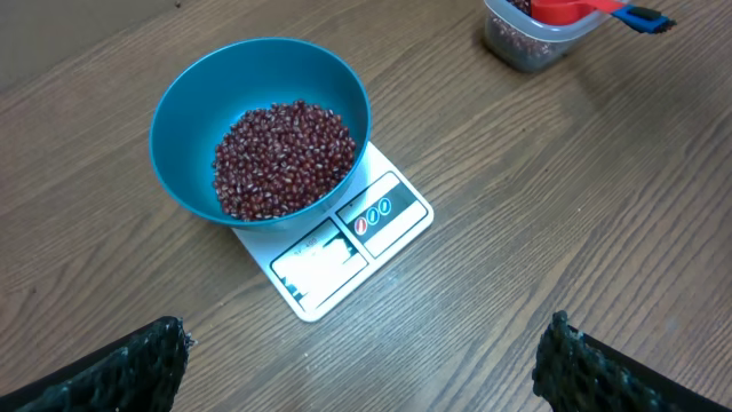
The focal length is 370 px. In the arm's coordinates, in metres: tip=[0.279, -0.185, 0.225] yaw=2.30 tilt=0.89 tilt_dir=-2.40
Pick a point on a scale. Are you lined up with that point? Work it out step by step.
Scale: pixel (318, 258)
Where the gripper would land if it went straight down: (369, 365)
Gap right in the image ≈ -0.044 m
Gap up in the image ≈ 0.085 m
Image right, in the arm's axes = (cos(yaw), sin(yaw)) = (cos(2.30), sin(2.30)) = (-0.666, 0.746)
Image up, in the arm's axes = (-sin(yaw), cos(yaw)) = (-0.746, -0.666)
Move = gap right × image right + gap up × image up = -0.044 × (-0.666, 0.746) + 0.085 × (-0.746, -0.666) = (-0.034, -0.089) m
Goal = tip + move = (0.279, -0.185) + (-0.034, -0.089) = (0.245, -0.274) m
Distance to move = √((-0.034)² + (-0.089)²) = 0.095 m
Lined up (within 0.02 m)? 0.095 ≥ 0.02, so no
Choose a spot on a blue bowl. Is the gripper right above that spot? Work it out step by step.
Blue bowl: pixel (263, 72)
Where the gripper would land if it went straight down: (369, 365)
Gap right in the image ≈ -0.098 m
Gap up in the image ≈ 0.247 m
Image right, in the arm's axes = (cos(yaw), sin(yaw)) = (cos(2.30), sin(2.30)) = (-0.666, 0.746)
Image up, in the arm's axes = (-sin(yaw), cos(yaw)) = (-0.746, -0.666)
Move = gap right × image right + gap up × image up = -0.098 × (-0.666, 0.746) + 0.247 × (-0.746, -0.666) = (-0.119, -0.238) m
Goal = tip + move = (0.279, -0.185) + (-0.119, -0.238) = (0.160, -0.423) m
Distance to move = √((-0.119)² + (-0.238)²) = 0.266 m
Lined up (within 0.02 m)? 0.266 ≥ 0.02, so no
